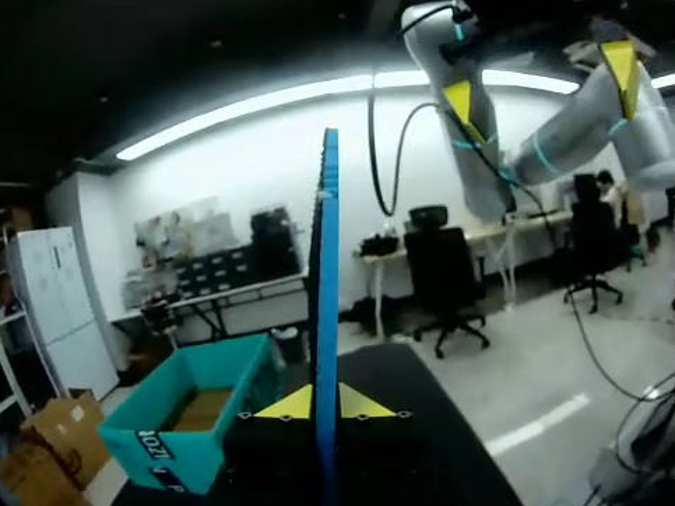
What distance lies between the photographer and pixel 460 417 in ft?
1.52

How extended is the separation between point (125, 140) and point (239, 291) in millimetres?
2215

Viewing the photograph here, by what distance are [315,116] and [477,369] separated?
9.316ft

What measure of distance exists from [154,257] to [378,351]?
126.80 inches

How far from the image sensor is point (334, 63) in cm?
262.0

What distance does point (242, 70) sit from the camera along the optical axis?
258.4 cm

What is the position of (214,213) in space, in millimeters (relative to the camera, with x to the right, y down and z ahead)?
(-1334, -451, 3011)

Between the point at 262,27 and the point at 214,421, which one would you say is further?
the point at 262,27

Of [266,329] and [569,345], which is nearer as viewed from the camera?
[569,345]

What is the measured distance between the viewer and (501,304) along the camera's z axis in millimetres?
2629

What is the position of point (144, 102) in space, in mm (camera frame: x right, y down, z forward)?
(-2161, -1771, 2520)

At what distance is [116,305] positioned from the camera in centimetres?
275.1

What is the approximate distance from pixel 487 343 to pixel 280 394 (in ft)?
6.11

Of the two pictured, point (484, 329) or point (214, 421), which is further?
point (484, 329)

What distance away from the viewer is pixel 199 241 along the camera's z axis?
2.74 metres

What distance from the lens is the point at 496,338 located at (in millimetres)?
2029

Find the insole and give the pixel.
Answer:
[327, 283]

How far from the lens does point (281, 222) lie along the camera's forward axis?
8.711 feet
